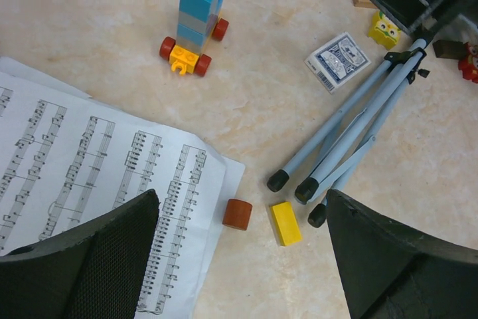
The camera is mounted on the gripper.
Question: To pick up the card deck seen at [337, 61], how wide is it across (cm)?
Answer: 6.3 centimetres.

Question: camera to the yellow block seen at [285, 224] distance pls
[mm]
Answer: 348 millimetres.

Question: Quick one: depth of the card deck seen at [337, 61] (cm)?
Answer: 42.8 centimetres.

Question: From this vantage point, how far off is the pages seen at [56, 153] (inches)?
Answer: 11.6 inches.

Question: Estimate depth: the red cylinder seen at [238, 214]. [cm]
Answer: 31.8 centimetres.

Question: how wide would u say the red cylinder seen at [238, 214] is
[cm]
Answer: 2.9 centimetres.

